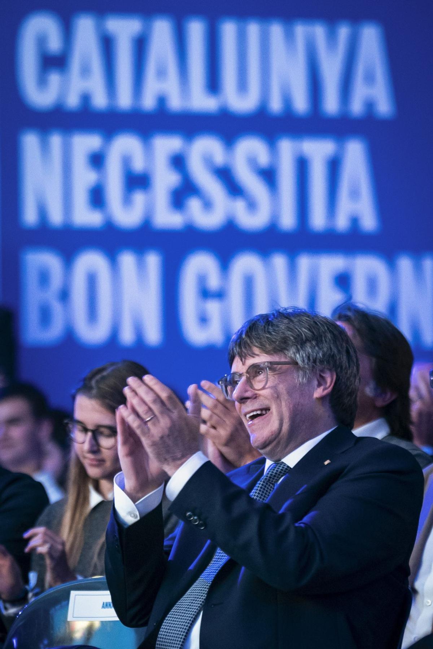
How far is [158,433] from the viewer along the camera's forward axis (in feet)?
11.3

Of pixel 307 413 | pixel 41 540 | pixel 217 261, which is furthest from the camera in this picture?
pixel 217 261

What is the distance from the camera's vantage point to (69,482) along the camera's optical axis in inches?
247

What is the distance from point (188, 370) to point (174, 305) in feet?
1.16

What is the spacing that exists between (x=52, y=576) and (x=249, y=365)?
1.83 meters

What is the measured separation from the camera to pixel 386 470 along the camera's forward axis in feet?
11.9

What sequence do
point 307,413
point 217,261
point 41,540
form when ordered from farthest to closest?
point 217,261
point 41,540
point 307,413

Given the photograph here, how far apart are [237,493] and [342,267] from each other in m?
5.83

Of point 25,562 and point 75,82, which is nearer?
point 25,562

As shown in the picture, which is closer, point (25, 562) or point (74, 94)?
point (25, 562)

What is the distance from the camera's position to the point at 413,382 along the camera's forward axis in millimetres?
6992

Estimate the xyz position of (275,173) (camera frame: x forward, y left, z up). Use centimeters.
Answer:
(929, -32, 82)

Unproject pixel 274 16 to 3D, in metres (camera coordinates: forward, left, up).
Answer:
(9.45, -0.32, 1.70)

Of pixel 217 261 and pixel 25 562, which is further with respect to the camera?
pixel 217 261

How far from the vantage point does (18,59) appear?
9.28 metres

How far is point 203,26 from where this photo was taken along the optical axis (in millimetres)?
9422

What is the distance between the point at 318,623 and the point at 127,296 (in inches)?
227

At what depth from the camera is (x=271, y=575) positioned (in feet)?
10.8

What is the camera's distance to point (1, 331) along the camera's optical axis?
8906 mm

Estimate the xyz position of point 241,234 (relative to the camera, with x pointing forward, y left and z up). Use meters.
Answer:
(9.27, -0.14, 0.49)

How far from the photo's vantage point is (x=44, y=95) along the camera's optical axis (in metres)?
9.24

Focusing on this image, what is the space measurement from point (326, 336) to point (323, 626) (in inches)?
33.7

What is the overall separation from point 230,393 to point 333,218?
16.5 feet
